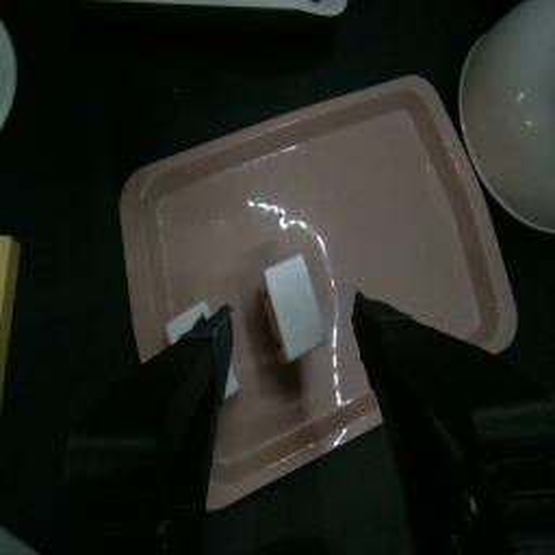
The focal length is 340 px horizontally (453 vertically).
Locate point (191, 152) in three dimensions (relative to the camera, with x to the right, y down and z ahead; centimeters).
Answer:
(-5.2, -5.8, 20.9)

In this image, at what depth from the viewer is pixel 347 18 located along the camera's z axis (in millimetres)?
257

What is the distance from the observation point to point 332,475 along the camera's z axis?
0.649 ft

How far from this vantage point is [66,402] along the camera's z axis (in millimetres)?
184

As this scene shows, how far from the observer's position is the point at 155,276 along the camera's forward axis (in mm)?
197

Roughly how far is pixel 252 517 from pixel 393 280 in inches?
5.39

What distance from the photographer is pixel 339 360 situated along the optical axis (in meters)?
0.207

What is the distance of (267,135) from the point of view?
218 millimetres

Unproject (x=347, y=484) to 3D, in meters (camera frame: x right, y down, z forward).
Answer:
(0.042, 0.090, 0.198)

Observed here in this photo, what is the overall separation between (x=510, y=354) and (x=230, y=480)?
0.634 ft

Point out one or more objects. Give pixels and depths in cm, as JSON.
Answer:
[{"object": "pink plate", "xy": [393, 174], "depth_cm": 23.6}]

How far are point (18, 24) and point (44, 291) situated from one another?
13.6 cm

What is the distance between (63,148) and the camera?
208 millimetres

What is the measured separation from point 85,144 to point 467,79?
0.261m

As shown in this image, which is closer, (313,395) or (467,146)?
(313,395)

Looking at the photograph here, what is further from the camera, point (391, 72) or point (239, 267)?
point (391, 72)

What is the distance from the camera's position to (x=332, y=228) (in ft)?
0.728
